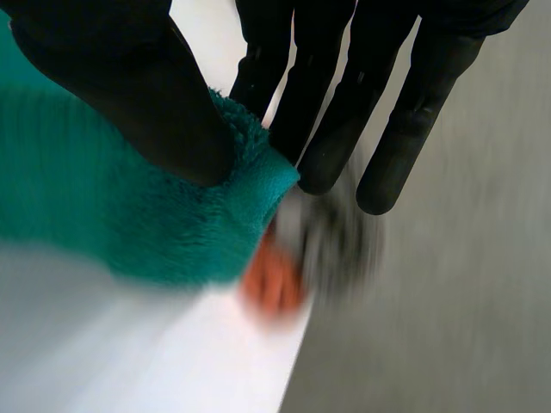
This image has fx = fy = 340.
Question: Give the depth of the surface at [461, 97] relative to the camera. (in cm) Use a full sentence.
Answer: The surface at [461, 97] sits 57.1cm from the camera.

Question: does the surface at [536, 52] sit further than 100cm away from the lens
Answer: no

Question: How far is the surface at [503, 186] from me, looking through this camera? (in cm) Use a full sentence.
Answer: The surface at [503, 186] has a depth from the camera of 60.1cm.

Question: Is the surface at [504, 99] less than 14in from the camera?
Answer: no

